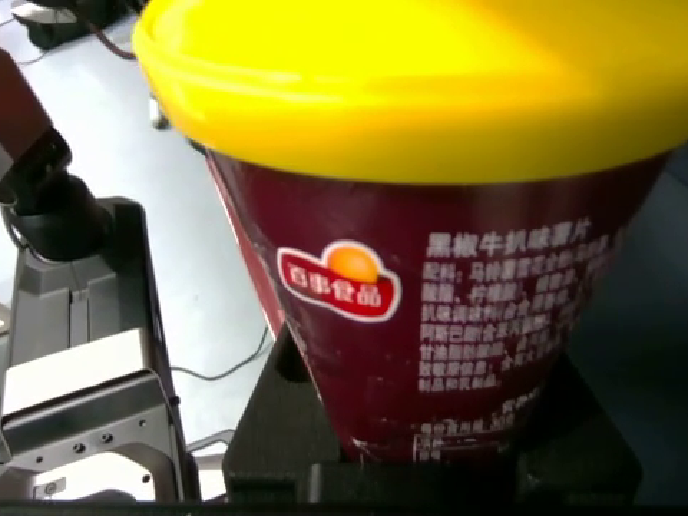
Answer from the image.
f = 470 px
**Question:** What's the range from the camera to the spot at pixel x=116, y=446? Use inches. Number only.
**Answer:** 17.8

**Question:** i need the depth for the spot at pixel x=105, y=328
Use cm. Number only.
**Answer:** 50.2

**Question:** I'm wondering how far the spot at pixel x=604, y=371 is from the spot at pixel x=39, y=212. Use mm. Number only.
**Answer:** 533

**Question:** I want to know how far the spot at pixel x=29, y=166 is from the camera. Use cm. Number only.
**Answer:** 45.6

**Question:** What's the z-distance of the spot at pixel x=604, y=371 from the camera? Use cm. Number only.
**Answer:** 26.1

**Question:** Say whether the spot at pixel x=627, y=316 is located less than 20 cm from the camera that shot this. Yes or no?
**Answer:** no

